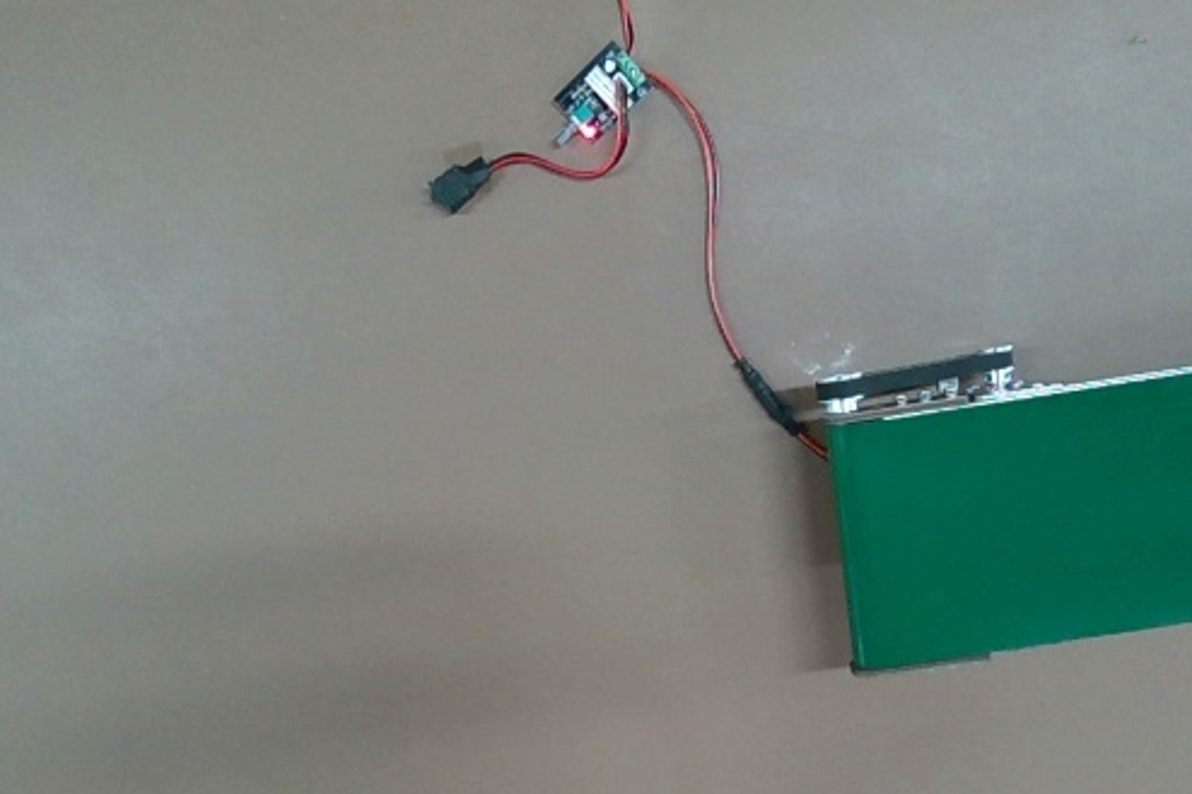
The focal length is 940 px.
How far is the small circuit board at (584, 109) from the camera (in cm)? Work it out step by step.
Physical span: about 6.2 cm
Endpoints: (557, 135), (634, 62)
Span in the image = sqrt((634 - 557)^2 + (135 - 62)^2) = 106 px
Depth = focal length * physical span / span in the image = 940 * 6.2 / 106 = 55.0 cm
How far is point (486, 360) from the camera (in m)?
0.594
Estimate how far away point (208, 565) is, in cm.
61.9
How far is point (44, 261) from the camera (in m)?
0.583
